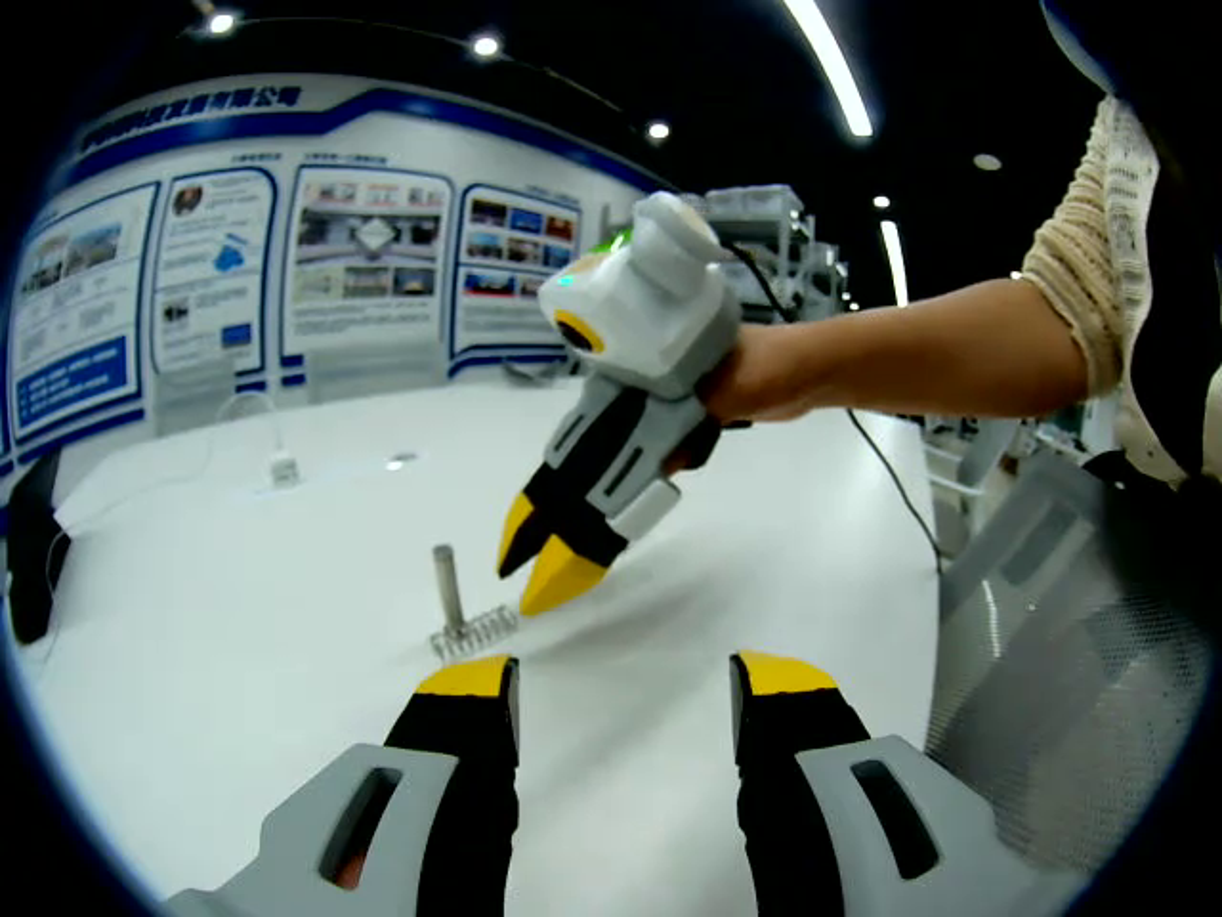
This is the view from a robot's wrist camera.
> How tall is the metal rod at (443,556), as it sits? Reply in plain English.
I'd say 0.057 m.
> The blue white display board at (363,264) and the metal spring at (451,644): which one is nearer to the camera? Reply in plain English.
The metal spring is nearer.
